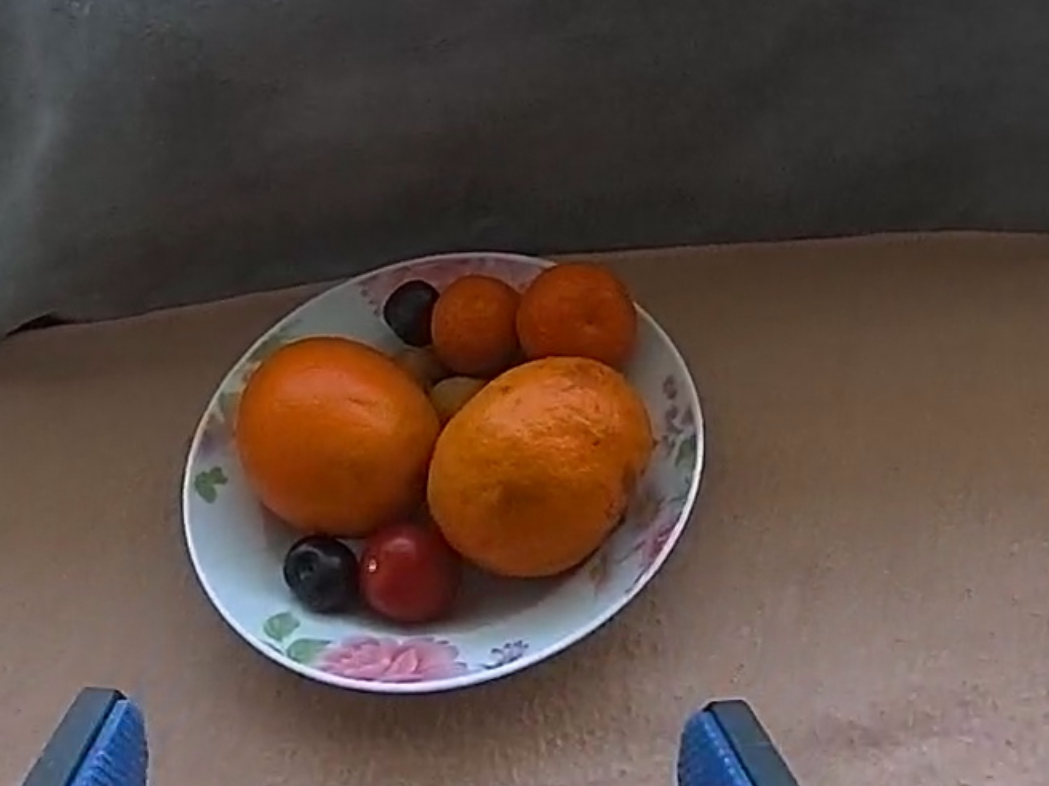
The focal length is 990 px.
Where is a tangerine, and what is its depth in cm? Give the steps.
Position in the image: (579, 312)
Opposite edges: (519, 306), (637, 318)
Size in pixels = √((637 - 519)² + (318 - 306)²) = 119 px
Real size ≈ 4.0 cm
Depth = focal length · real size / size in pixels = 990 · 4.0 / 119 = 33.3 cm
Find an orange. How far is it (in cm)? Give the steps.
Position in the image: (544, 456)
Opposite edges: (456, 550), (626, 381)
Size in pixels = √((626 - 456)² + (550 - 381)²) = 240 px
Real size ≈ 7.1 cm
Depth = focal length · real size / size in pixels = 990 · 7.1 / 240 = 29.3 cm
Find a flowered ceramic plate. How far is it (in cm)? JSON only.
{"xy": [499, 630], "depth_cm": 29.8}
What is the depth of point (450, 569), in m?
0.309
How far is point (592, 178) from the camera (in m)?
0.355
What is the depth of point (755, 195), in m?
0.352
